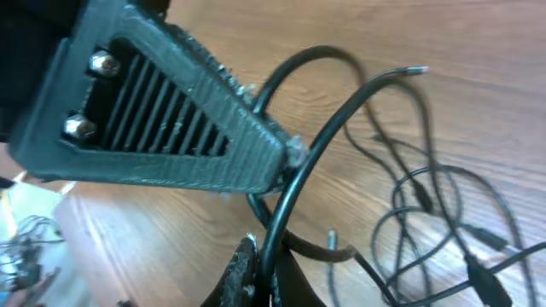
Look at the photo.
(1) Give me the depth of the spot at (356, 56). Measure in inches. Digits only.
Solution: 19.3
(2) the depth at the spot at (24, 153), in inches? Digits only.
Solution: 3.4
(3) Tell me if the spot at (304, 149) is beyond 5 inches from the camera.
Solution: no
